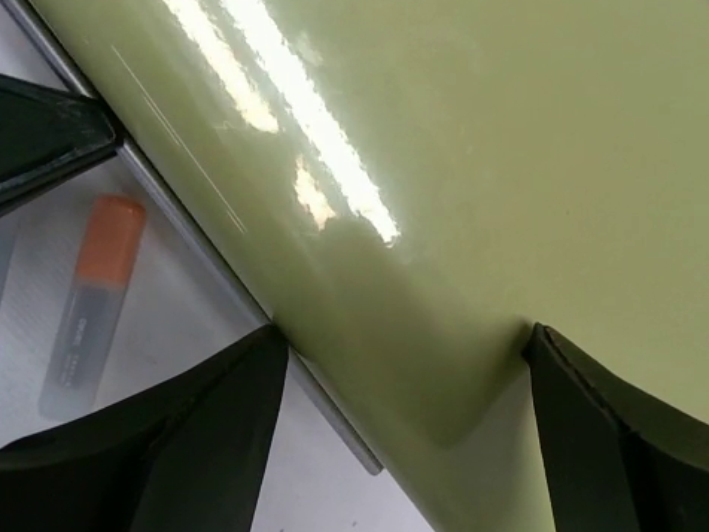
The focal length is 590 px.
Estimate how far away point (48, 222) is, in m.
0.289
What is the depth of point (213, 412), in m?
0.099
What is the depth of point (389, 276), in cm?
13.7
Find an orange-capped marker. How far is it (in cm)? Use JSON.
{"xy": [115, 225], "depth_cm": 28.4}
